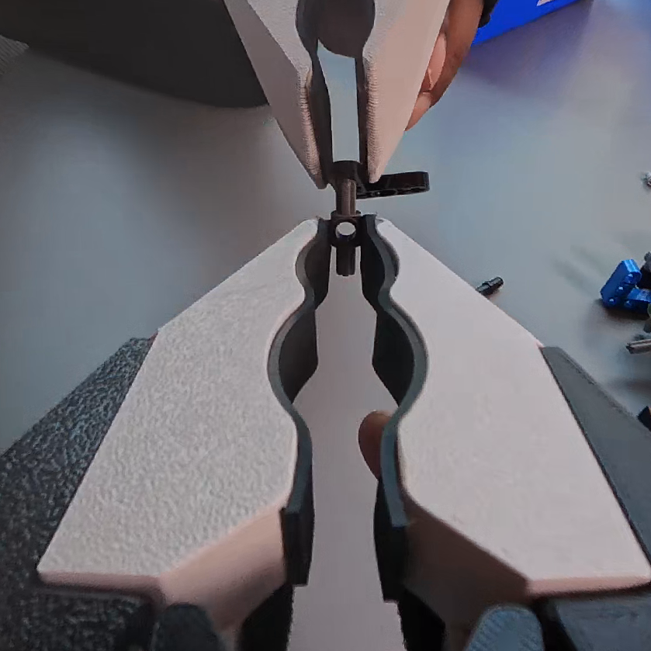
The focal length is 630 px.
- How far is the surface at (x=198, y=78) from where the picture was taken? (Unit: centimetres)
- I'd estimate 31.9 centimetres.
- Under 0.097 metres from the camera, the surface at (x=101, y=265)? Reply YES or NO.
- NO
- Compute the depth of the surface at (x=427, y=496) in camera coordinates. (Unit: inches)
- Somewhere near 2.9 inches.
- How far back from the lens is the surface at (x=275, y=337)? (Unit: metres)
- I'd estimate 0.096 metres.
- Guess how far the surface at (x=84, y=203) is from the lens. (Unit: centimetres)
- The depth is 25.8 centimetres.
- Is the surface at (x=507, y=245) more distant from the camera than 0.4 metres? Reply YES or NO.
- NO
